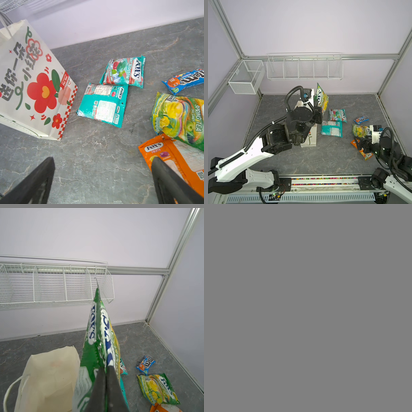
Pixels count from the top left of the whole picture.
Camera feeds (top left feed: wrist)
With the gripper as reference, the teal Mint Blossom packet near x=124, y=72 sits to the right.
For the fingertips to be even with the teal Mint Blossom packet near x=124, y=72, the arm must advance 33 cm.
